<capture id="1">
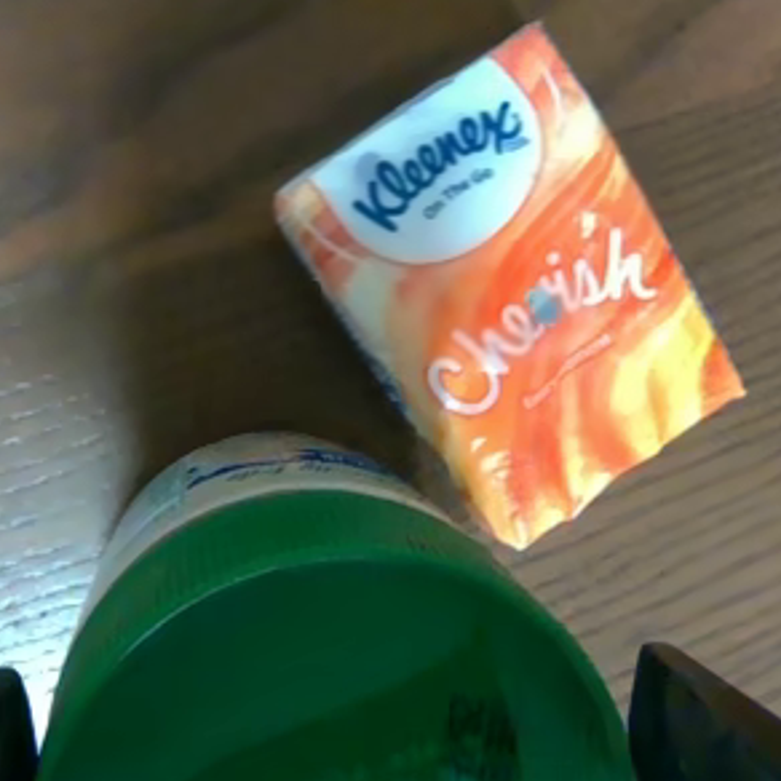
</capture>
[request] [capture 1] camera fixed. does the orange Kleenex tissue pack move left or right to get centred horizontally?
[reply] left
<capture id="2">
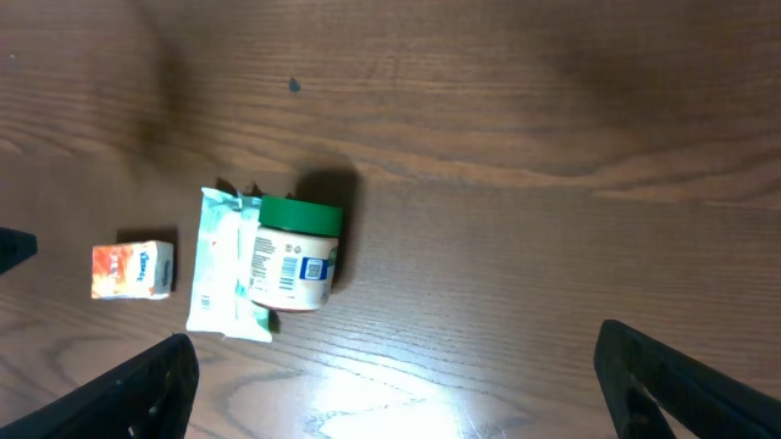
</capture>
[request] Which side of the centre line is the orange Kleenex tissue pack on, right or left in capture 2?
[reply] left
